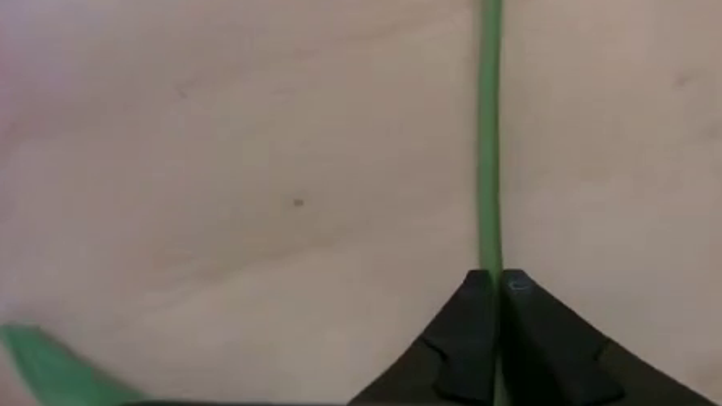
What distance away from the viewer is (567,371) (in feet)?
0.199

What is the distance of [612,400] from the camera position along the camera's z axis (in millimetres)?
53

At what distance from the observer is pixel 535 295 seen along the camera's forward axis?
0.286 ft

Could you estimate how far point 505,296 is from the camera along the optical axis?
0.088m

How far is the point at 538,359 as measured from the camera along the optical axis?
6.5 cm

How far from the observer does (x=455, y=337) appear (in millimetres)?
72

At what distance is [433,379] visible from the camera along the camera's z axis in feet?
0.198
